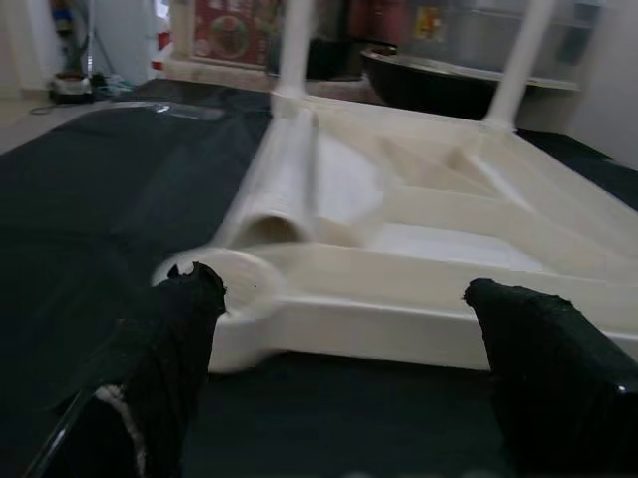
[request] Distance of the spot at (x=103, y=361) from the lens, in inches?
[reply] The camera is 2.4 in from the spot at (x=103, y=361).
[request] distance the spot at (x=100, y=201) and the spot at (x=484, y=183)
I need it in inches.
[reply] Roughly 14.8 in.
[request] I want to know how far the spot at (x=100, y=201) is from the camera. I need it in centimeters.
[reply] 31.2 cm, roughly.
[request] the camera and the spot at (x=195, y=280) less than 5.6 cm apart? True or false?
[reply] false
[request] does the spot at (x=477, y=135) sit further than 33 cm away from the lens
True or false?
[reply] true
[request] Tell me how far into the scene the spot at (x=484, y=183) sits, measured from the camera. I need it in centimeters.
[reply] Looks like 44.3 cm.
